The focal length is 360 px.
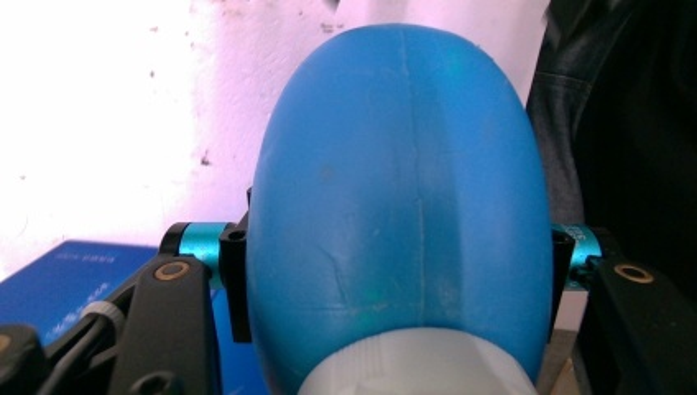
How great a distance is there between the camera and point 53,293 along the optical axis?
25.4 cm

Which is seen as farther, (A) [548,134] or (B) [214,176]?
(A) [548,134]

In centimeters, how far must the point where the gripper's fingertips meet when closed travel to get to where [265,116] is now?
20.0

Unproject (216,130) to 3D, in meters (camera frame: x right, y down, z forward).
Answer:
(-0.107, -0.054, 0.288)

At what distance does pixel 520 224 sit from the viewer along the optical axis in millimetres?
66

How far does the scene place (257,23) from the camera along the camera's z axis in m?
0.259

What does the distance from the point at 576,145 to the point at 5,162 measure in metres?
0.525

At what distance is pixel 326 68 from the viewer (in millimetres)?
77

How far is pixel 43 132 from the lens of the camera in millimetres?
285

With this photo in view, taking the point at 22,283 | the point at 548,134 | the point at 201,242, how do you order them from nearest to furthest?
1. the point at 201,242
2. the point at 22,283
3. the point at 548,134

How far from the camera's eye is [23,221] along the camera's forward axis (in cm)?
31.4

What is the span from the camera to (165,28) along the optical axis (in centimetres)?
25.9

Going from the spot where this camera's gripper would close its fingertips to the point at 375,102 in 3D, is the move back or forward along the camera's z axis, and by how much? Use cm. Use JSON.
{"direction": "back", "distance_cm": 4.3}

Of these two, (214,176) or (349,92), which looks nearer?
(349,92)

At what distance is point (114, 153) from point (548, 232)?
0.324m

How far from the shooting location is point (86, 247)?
1.020 feet

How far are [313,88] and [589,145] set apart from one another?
0.378 m

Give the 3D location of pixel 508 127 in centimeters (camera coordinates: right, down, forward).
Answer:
(3.2, -1.4, 7.2)

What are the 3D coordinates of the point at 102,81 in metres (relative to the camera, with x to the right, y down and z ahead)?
(-0.189, -0.089, 0.271)

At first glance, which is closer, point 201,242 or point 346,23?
point 201,242

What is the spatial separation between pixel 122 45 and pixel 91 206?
0.142 m

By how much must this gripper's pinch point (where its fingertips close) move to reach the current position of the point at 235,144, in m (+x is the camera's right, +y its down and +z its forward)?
(-0.102, -0.051, 0.179)

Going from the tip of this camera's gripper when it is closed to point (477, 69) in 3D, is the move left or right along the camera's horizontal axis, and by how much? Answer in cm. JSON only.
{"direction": "right", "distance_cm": 1.8}

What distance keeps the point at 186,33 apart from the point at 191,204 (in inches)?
5.42

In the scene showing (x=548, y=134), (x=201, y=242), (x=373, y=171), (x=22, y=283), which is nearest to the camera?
(x=373, y=171)

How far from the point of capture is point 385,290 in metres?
0.061
